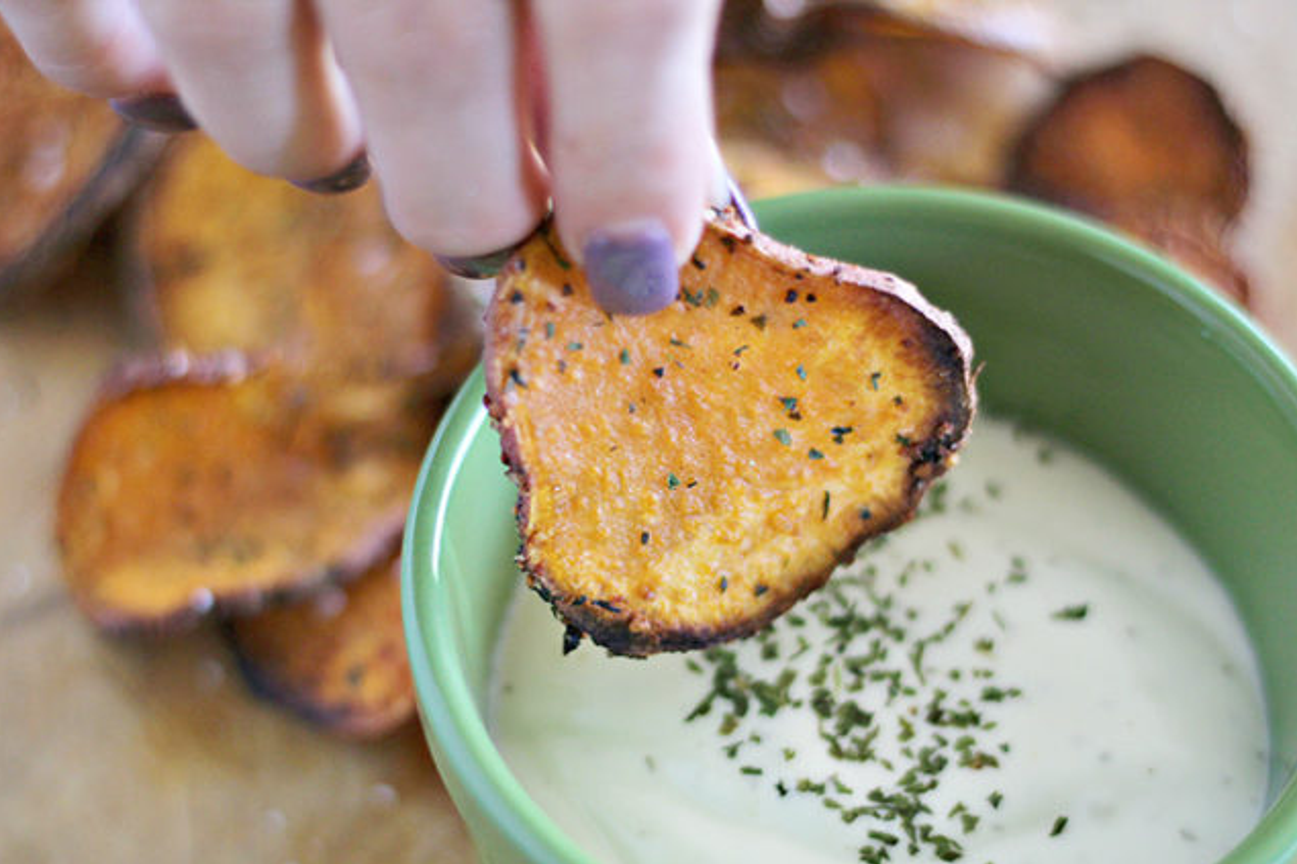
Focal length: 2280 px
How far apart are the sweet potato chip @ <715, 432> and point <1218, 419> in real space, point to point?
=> 0.064 metres
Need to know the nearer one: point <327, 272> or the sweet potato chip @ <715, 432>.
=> the sweet potato chip @ <715, 432>
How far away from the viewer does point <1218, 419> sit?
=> 0.254 metres
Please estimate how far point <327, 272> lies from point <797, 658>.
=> 0.102 metres
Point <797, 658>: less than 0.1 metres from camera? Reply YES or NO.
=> NO
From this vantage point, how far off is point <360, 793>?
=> 0.287 metres
